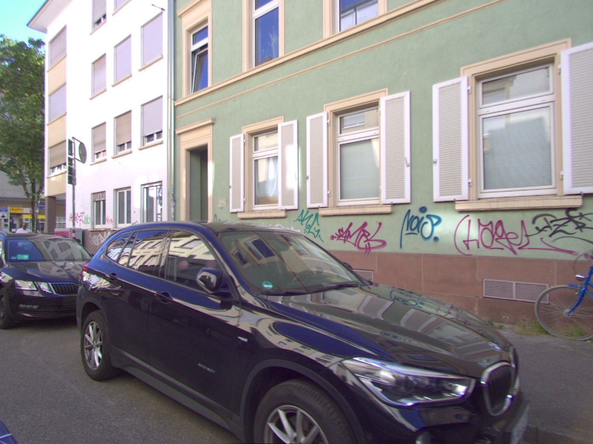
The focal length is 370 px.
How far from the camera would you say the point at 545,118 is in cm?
554

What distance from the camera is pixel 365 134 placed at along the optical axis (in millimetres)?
7166

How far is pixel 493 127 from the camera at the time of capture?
5929 mm

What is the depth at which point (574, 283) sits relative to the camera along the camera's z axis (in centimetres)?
489

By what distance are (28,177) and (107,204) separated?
14.2 metres

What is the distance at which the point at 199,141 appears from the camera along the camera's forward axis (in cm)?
1000

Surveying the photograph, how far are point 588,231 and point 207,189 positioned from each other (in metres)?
9.14

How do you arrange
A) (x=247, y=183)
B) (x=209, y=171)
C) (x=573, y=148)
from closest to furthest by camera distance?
(x=573, y=148) < (x=247, y=183) < (x=209, y=171)

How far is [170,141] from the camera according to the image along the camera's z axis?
10.9m

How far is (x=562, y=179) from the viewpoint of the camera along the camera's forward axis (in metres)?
5.36

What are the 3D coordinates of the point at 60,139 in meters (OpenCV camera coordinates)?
(-11.16, -3.82, 16.63)

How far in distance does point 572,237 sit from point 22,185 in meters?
29.7

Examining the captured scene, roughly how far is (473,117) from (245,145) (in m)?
4.96

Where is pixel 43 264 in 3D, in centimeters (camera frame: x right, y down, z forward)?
(-411, 67, 570)

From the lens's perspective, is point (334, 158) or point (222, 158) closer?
point (334, 158)

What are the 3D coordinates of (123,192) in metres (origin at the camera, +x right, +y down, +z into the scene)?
(-6.65, -1.11, 13.69)

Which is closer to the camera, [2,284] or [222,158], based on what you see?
[2,284]

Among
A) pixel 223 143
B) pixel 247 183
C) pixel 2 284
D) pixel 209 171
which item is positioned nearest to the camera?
pixel 2 284

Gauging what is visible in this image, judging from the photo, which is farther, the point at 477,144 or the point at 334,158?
the point at 334,158

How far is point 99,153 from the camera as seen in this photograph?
47.8ft

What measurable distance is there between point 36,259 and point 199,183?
218 inches

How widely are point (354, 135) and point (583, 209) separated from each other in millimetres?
3703

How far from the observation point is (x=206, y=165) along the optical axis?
1137cm
